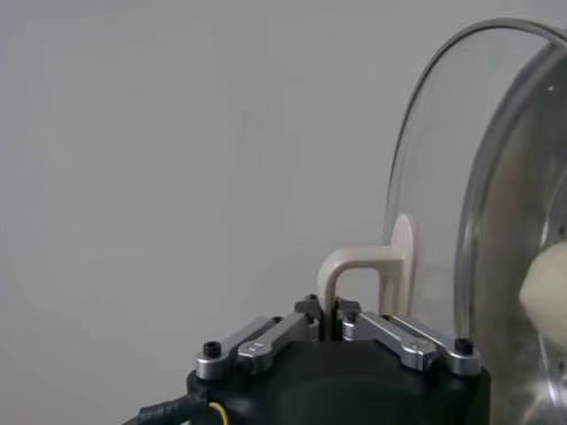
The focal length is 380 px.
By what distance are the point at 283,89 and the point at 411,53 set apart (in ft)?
0.568

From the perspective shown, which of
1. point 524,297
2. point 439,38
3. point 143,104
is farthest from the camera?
point 143,104

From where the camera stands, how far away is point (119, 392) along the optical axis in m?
0.589

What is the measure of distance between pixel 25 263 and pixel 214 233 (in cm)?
29.2

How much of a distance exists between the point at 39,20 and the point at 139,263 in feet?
1.194

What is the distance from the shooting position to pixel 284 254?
0.537 m

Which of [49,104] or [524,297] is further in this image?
[49,104]

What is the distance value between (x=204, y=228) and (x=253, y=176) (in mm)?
102

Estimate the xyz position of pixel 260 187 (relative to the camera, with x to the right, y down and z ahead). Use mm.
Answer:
(-31, -34, 532)

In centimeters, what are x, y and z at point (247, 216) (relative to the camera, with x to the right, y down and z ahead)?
(-4.9, 0.6, 53.8)

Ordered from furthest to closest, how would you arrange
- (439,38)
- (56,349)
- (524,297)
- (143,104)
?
(56,349)
(143,104)
(439,38)
(524,297)

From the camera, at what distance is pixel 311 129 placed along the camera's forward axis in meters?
0.515

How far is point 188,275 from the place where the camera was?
21.90 inches

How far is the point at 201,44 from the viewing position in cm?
52.3

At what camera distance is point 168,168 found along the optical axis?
0.545 meters

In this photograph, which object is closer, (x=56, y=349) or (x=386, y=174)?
(x=386, y=174)

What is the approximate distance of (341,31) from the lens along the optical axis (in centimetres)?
49.4

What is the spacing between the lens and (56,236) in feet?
1.882

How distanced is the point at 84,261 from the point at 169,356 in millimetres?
187

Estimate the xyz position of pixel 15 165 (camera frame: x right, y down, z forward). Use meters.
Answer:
(-0.388, -0.068, 0.569)

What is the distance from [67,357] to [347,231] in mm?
466

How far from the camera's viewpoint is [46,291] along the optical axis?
584 mm
